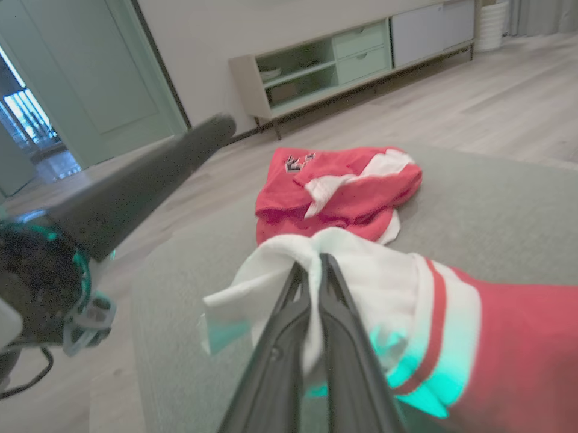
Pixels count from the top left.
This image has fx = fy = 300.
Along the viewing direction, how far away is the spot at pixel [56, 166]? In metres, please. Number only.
2.860

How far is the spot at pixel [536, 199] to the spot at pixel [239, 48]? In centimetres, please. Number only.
210.8

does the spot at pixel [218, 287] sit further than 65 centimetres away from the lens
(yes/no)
No

